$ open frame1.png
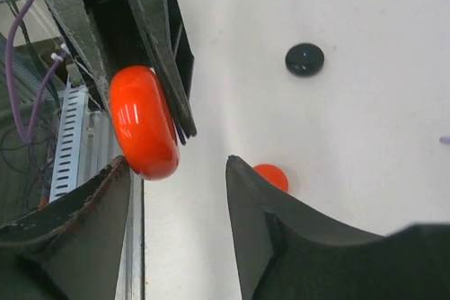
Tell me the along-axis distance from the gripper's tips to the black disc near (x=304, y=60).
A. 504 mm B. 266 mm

B

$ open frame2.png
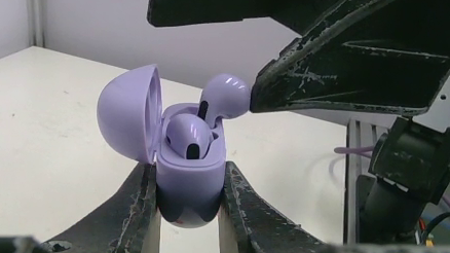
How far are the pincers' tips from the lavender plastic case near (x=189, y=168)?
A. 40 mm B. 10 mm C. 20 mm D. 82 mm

A

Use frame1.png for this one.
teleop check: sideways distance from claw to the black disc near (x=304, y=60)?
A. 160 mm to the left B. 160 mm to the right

B

